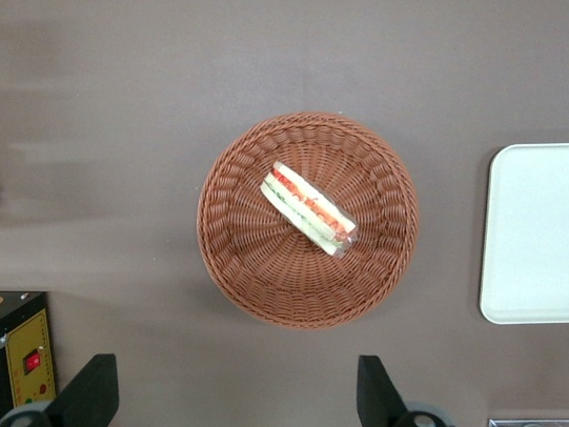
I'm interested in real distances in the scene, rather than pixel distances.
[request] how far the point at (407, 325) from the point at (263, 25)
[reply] 480 millimeters
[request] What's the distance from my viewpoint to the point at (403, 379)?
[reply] 636 millimeters
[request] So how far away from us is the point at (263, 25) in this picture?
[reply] 556 millimeters
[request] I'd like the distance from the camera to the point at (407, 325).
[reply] 623 millimeters
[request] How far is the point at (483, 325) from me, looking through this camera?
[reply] 624 millimeters
